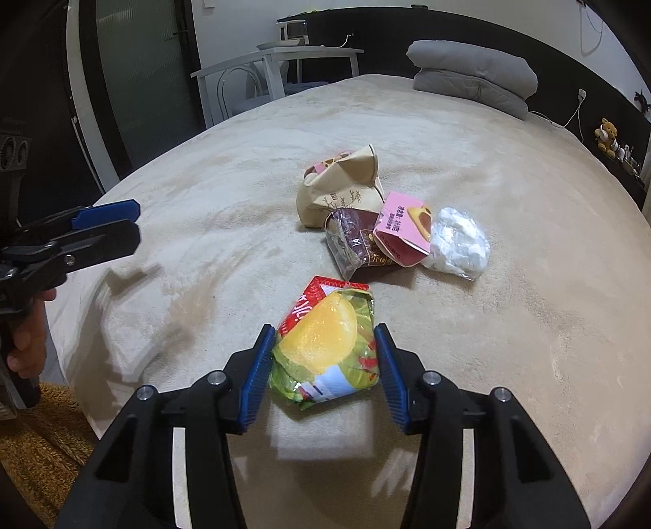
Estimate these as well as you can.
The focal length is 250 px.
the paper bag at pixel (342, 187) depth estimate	21.4 cm.
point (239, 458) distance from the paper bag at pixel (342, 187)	22.1 cm.
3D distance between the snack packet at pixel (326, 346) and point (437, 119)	62.4 cm.
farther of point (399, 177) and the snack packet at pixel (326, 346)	Point (399, 177).
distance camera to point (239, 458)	10.9 cm.
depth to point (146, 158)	100.7 cm.
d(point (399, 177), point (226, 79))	144.7 cm.
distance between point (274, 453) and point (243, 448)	1.9 cm.
